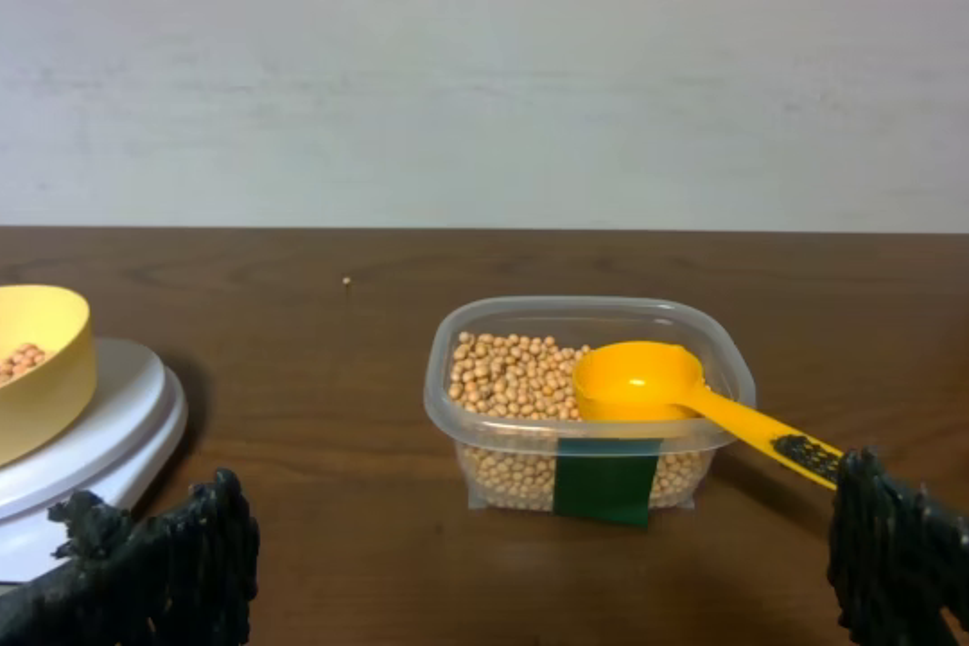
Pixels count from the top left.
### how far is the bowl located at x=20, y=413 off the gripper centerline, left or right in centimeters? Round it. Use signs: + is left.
+23

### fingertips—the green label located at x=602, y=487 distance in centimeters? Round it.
19

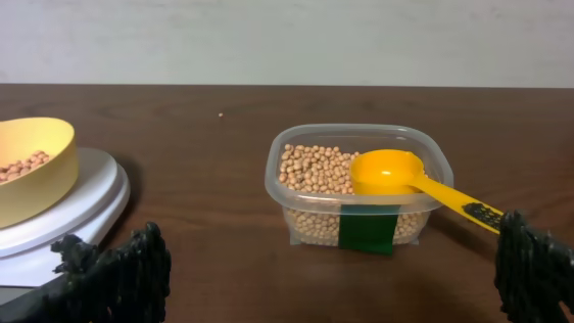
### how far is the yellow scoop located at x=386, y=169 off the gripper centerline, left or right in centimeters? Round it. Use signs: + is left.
-6

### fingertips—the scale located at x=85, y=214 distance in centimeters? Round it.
28

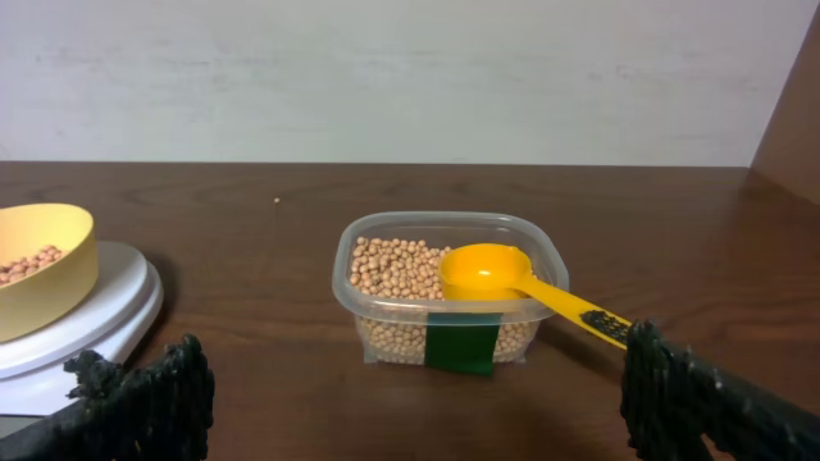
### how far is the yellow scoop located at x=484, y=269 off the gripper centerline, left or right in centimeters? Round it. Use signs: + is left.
-6

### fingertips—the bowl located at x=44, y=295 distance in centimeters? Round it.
28

